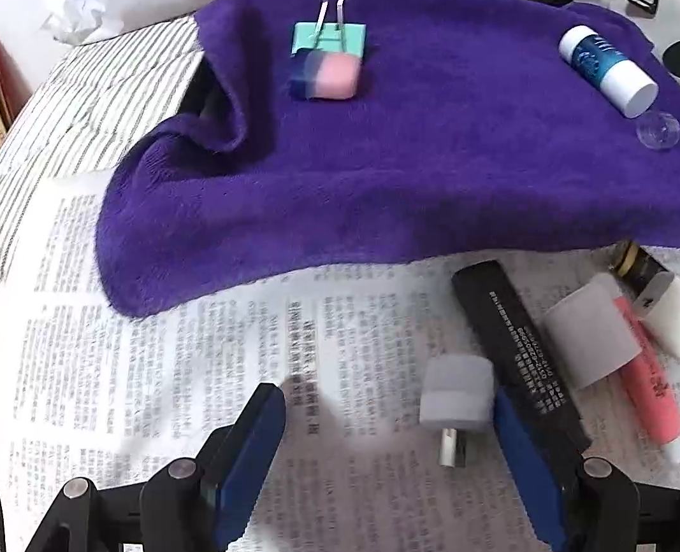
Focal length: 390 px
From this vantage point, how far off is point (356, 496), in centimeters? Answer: 11cm
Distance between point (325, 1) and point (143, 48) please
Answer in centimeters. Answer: 16cm
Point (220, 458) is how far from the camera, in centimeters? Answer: 8cm
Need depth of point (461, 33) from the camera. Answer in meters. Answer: 0.24m
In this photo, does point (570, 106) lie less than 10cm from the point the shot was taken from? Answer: No
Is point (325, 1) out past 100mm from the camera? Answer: Yes
